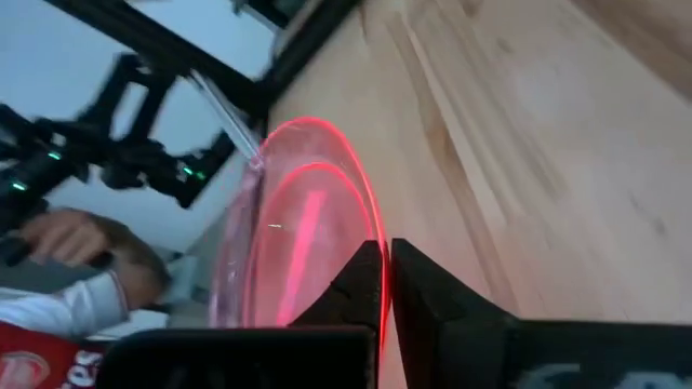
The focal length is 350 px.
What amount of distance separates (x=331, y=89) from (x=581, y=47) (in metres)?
0.24

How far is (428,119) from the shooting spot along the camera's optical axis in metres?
0.23

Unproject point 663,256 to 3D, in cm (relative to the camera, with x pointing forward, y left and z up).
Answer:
(11.8, -10.6, -2.1)

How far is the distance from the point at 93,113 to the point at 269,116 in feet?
1.01

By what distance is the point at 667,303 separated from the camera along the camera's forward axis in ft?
0.37

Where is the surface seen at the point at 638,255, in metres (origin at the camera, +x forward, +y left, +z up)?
(0.123, -0.102, -0.021)

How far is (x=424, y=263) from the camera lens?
8.6 centimetres

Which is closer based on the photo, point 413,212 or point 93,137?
point 413,212

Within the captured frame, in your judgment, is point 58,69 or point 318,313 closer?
point 318,313

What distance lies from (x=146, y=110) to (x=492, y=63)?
0.58 metres

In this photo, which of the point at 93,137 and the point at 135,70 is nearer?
the point at 93,137

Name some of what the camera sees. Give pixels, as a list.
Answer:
- plate (297, 233)

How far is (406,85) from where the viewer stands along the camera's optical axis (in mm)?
267

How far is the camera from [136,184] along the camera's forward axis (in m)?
0.57

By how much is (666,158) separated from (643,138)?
1.1cm

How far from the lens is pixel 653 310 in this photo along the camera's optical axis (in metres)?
0.12

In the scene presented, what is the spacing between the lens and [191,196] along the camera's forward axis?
0.60m

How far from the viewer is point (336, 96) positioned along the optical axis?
35.0cm
